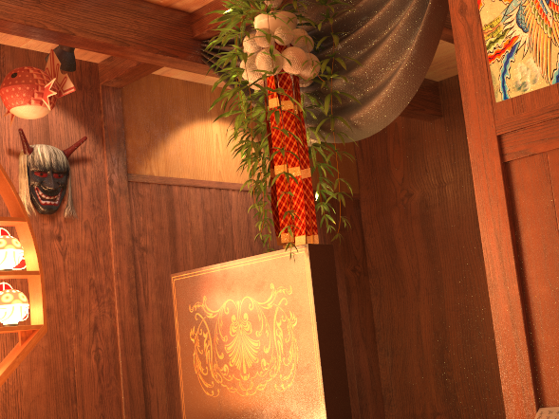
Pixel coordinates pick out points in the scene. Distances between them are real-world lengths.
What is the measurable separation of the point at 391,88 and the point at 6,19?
156cm

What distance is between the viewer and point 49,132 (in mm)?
4511

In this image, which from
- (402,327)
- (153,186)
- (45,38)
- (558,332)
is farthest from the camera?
(402,327)

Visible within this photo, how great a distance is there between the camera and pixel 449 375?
5394 millimetres

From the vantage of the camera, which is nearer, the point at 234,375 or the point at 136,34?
the point at 234,375

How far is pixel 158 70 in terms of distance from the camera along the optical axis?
497cm

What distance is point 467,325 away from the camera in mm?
5305

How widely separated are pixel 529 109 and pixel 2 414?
277 centimetres

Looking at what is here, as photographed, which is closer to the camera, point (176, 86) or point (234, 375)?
point (234, 375)

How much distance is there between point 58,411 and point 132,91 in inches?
70.0

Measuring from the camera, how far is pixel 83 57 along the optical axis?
4.69 metres

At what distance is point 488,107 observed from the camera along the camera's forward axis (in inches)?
114

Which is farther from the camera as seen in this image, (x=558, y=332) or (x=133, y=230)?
(x=133, y=230)

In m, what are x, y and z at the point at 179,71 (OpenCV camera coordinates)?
(-0.57, -0.80, 5.01)

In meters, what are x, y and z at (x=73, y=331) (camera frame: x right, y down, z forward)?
(-1.01, 0.61, 4.38)

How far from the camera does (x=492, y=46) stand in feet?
9.45

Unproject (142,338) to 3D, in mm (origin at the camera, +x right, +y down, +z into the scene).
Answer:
(-714, 689, 4629)

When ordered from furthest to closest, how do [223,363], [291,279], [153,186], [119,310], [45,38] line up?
[153,186], [119,310], [45,38], [223,363], [291,279]

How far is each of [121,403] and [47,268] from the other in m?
0.78

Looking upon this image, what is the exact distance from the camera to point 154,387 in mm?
4617

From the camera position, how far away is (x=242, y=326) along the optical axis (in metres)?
3.45

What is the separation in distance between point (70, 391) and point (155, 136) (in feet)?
4.88

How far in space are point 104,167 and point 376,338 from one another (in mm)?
2290
